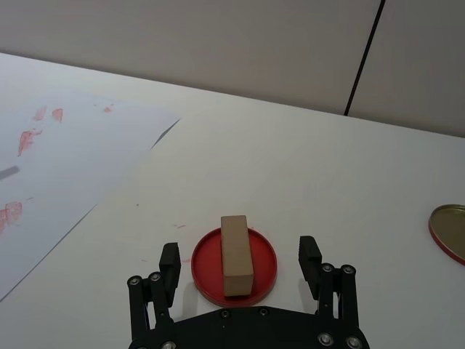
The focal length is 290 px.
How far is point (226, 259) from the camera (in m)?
0.188
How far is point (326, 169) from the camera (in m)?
0.303
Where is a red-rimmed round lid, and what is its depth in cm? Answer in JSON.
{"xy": [447, 233], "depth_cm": 23.8}
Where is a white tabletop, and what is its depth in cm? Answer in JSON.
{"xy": [291, 160], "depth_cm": 31.4}
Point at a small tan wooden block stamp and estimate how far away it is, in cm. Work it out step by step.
Location: (237, 254)
Edges: (234, 215), (239, 296)
Apparent size = sqrt((239 - 234)^2 + (296 - 215)^2) = 81 px
True size: about 5.6 cm
Distance = focal length * true size / apparent size = 290 * 5.6 / 81 = 20.0 cm
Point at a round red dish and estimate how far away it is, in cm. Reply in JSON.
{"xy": [207, 267], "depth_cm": 21.5}
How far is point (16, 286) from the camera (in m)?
0.207
